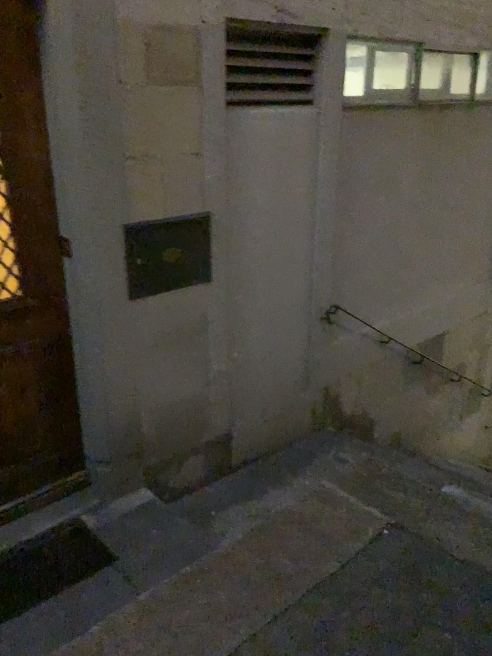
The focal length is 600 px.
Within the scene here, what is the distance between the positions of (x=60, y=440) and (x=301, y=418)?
5.22 feet

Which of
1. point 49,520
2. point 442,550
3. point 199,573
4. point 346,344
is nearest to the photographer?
point 199,573

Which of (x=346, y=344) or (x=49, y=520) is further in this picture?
(x=346, y=344)

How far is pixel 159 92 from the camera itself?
8.31 ft

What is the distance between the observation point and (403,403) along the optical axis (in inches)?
185

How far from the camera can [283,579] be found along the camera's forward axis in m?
1.83

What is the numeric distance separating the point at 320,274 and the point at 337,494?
1.64 metres

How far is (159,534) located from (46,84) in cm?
198

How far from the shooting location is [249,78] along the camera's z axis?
2.92 metres

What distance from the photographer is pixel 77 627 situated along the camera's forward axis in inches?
88.9

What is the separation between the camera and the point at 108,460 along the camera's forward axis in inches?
115

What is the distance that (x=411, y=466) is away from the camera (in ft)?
11.0

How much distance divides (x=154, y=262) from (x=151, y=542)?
4.14 ft

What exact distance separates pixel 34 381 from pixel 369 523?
5.11ft

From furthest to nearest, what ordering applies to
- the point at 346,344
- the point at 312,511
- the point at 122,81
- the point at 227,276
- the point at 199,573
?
the point at 346,344 > the point at 227,276 > the point at 122,81 > the point at 312,511 > the point at 199,573

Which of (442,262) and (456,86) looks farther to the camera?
(442,262)

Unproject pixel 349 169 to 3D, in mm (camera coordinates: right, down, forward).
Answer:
(612, -942, 3551)

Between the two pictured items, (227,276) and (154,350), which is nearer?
(154,350)

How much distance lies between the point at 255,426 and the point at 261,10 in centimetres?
223

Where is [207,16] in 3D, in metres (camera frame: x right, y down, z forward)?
(-0.17, -1.36, 2.59)

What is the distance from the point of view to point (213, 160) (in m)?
2.84

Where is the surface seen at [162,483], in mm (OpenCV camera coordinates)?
(-438, 812, 3178)

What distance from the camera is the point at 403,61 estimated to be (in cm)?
378
